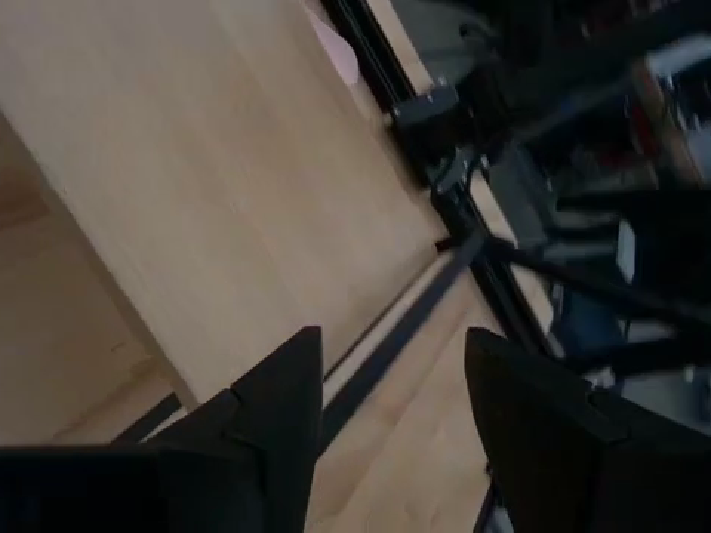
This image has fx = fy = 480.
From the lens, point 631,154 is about 3.050m away.
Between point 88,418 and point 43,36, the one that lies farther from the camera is point 88,418.
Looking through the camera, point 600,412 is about 0.067m away.
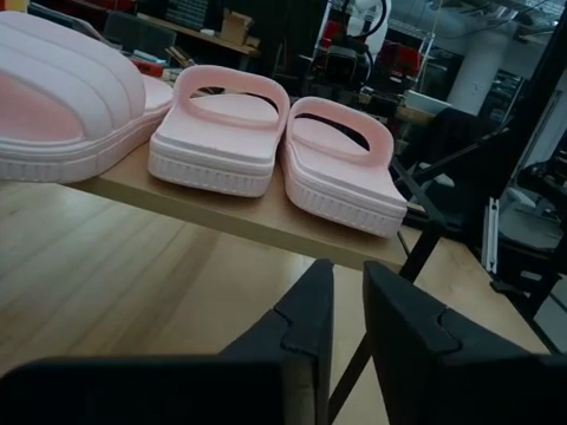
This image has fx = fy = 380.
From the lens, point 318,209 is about 0.263m away.
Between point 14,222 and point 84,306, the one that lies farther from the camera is point 14,222.
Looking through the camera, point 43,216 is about 0.431m away.
